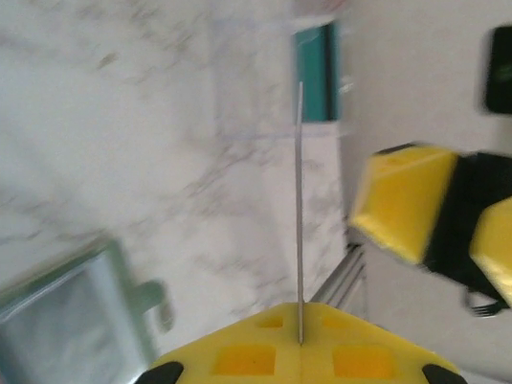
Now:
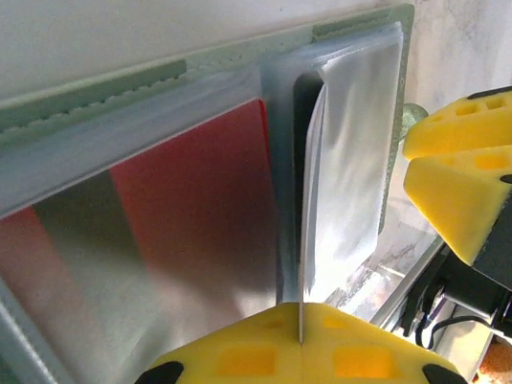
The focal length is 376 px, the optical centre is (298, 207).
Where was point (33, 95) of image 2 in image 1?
out of view
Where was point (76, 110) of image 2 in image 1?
out of view
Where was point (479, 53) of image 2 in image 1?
[240, 213]
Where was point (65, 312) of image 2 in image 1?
out of view
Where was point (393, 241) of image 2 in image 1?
hidden
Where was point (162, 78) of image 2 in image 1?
out of view
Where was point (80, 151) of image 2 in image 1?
out of view
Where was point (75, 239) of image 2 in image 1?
out of view
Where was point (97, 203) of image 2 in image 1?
out of view
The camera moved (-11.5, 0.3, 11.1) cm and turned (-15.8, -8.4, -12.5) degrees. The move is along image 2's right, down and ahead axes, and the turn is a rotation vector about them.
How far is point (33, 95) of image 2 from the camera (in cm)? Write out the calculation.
In image 1: out of view, so can't triangulate
Depth ≈ 5.5 cm
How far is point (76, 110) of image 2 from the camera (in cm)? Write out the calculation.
In image 1: out of view, so can't triangulate
Depth ≈ 5.8 cm
